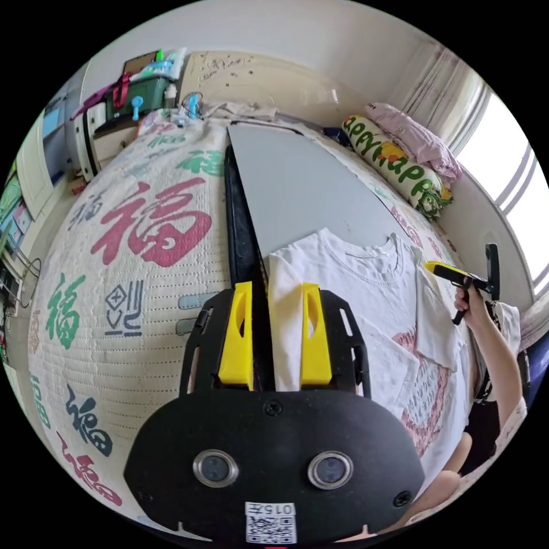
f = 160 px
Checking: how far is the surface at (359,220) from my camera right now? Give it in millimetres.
About 549 mm
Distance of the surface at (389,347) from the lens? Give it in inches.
About 12.3 in
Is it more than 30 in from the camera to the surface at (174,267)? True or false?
False
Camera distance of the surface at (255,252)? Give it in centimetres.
About 35.9 cm
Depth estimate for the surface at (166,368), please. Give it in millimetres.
About 211 mm
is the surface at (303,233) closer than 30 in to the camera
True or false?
True
